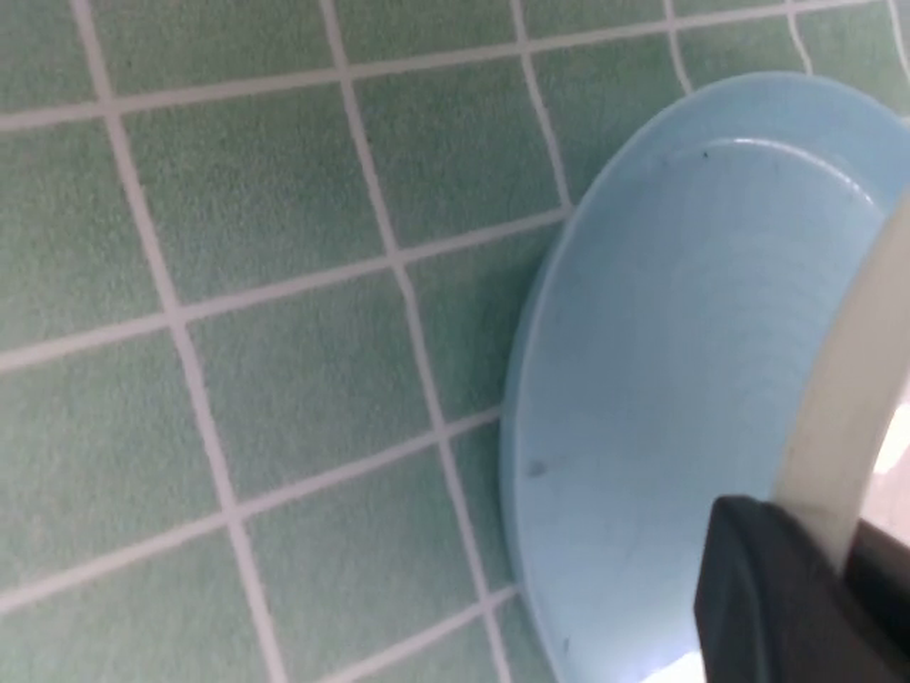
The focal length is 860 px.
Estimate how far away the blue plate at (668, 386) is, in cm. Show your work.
Actual size ≈ 14.0 cm
Opposite edges: (540, 641), (794, 73)
Size in the image = √((794 − 540)² + (641 − 73)²) = 622 px
Distance = focal length × actual size / size in the image = 860 × 14.0 / 622 = 19.4 cm
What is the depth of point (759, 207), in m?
0.203
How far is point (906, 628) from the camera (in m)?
0.087
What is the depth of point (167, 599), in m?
0.142
